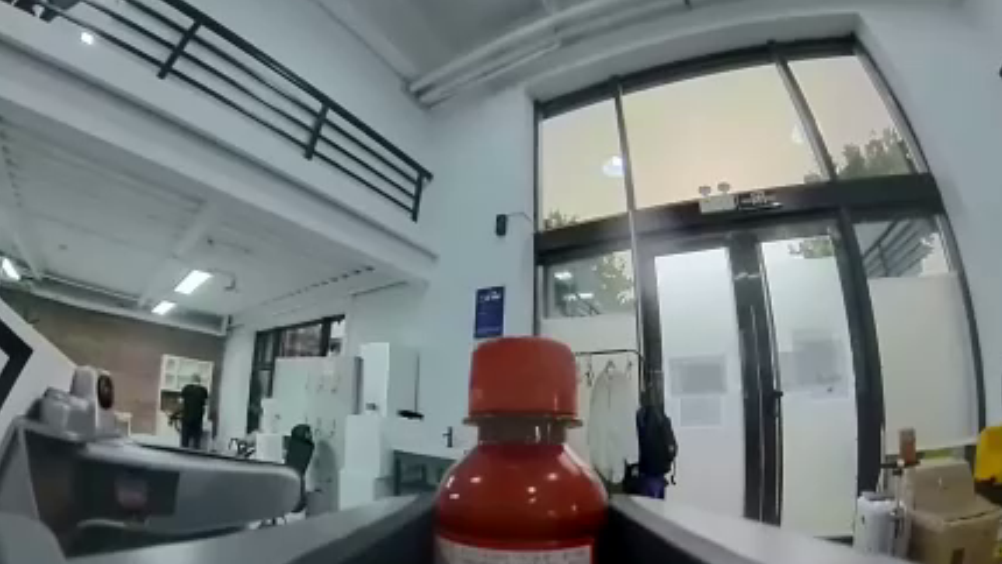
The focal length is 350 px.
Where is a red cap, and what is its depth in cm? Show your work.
Location: (523, 374)
Opposite edges: (522, 417), (524, 337)
Size in pixels = sqrt((524 - 522)^2 + (417 - 337)^2) = 80 px
Actual size ≈ 2.2 cm
Distance = focal length * actual size / size in pixels = 350 * 2.2 / 80 = 9.6 cm
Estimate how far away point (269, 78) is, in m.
2.217
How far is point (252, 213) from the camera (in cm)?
208.4
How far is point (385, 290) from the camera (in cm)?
378.6
